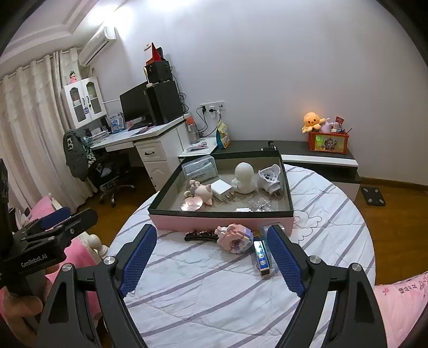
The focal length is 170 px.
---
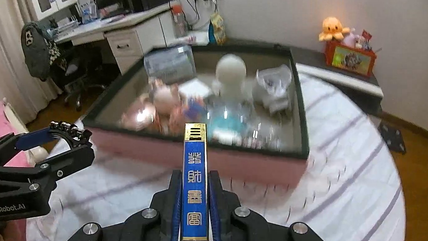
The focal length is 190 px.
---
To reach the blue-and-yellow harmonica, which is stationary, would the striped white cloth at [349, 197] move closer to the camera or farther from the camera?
Closer.

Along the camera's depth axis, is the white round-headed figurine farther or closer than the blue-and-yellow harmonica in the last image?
Farther.

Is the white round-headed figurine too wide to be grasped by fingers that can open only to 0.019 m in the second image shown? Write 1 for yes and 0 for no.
1

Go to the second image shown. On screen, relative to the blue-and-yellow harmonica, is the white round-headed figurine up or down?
Up.

